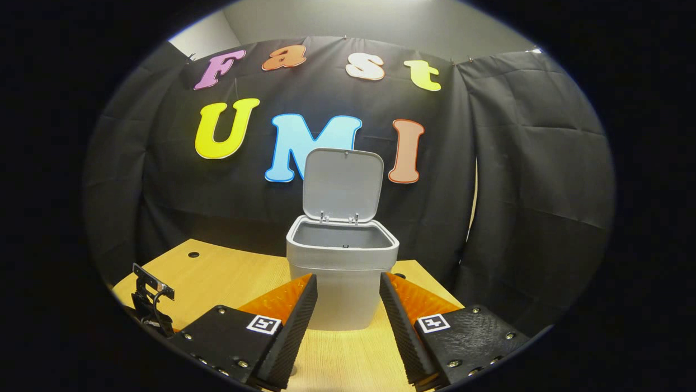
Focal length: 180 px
The distance from the camera to the desktop seen at <223, 273> comes out to 418 millimeters.
In this image, the depth of pixel <443, 267> is roughly 797 millimeters.
When pixel <385, 164> and the grey bin seen at <339, 278> are compared by camera distance, the farther is pixel <385, 164>.
The straight-line distance between pixel <443, 267> and the desktop seen at <223, 273> is 1016 millimeters.
Measured from the camera, the closer of pixel <278, 96> and pixel <215, 275> is pixel <215, 275>.
Of pixel <292, 246> and pixel <234, 233>, the one farther from the camera is pixel <234, 233>.
The estimated depth of pixel <475, 145> from the camera is 658 millimeters.
